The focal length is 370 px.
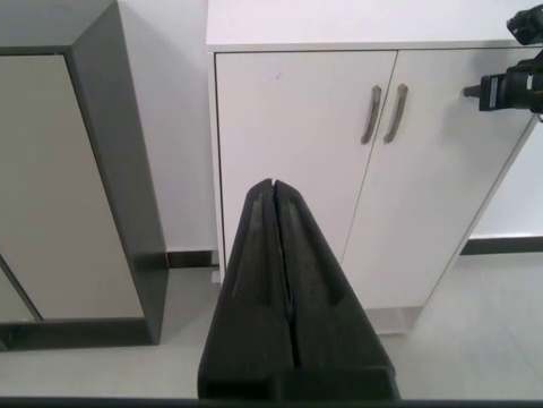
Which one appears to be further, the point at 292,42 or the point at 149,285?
the point at 149,285

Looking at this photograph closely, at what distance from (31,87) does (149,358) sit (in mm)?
797

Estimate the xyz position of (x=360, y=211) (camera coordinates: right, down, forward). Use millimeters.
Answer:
(177, 16, 775)

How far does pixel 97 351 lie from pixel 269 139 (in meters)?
0.831

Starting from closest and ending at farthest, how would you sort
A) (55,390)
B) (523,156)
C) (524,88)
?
(524,88), (55,390), (523,156)

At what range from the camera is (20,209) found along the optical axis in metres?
0.664

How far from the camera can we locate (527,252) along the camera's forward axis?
54.05 inches

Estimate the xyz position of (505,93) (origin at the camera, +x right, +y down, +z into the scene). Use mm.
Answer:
(308, -146, 521)

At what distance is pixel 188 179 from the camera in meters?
1.050

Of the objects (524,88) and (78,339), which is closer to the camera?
(524,88)

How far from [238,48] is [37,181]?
418mm

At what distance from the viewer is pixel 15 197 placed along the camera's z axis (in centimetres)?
64.4

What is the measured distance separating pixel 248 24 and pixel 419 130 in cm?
33.3

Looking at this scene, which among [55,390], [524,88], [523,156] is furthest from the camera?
[523,156]

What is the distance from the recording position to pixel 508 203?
4.147 feet

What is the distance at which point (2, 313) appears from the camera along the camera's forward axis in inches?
34.67

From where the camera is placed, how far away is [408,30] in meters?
0.589

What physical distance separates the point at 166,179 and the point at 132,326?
415mm

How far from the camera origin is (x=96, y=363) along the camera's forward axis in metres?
1.007

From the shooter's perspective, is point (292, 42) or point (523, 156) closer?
point (292, 42)

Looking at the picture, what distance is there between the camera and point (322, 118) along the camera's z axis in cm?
61.5

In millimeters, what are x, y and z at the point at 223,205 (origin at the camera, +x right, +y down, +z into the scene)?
(-94, 4, 710)

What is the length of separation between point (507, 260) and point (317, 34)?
3.824 ft
